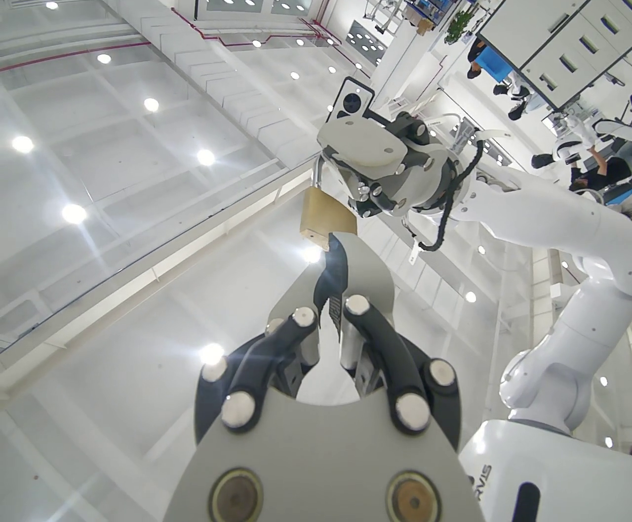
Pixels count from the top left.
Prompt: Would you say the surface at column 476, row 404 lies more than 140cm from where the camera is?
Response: yep

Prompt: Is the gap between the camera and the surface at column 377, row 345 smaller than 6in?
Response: yep

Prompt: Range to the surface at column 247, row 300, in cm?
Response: The depth is 253.6cm.

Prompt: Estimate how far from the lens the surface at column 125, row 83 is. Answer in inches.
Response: I'd estimate 106.5in.

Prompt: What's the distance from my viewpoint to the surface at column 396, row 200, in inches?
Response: About 7.7in.

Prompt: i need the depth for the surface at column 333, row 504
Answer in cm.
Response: Maybe 4.3cm.

